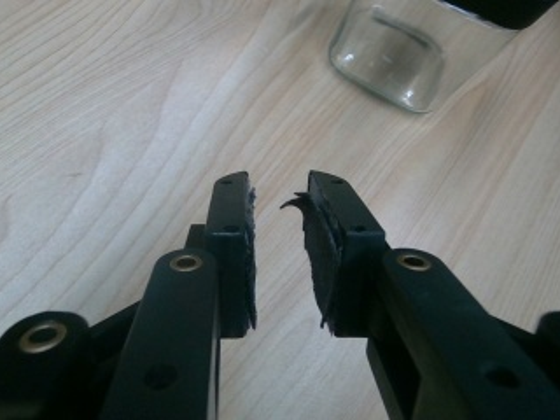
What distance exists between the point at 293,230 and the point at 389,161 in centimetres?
7.0

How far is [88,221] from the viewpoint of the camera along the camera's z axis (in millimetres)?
159

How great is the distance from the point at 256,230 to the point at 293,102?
77 millimetres

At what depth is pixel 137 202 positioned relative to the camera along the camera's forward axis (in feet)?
0.549

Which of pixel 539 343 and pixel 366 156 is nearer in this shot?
pixel 539 343

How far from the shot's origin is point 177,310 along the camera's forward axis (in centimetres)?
6.1

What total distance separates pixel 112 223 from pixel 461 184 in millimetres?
184

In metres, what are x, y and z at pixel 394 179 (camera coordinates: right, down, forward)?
(0.061, -0.016, 0.208)

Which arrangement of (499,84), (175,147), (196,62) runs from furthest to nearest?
(499,84) > (196,62) > (175,147)

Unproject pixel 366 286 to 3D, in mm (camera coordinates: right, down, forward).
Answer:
(19, 17, 85)

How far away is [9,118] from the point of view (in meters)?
0.165

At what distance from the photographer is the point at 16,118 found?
165 mm

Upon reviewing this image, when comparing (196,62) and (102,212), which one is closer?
(102,212)

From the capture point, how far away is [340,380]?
0.165 m

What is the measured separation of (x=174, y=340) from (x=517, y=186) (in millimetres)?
233

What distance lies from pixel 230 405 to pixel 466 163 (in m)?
0.180

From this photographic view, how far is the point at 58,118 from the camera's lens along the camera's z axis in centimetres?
17.1

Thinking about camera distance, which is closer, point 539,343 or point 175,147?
point 539,343

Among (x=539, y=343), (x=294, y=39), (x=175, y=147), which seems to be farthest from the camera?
(x=294, y=39)

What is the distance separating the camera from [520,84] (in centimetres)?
26.0

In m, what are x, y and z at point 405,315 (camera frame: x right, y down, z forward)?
(0.021, 0.018, 0.067)

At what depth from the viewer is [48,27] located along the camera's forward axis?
0.185m

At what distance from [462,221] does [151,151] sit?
16.6 cm
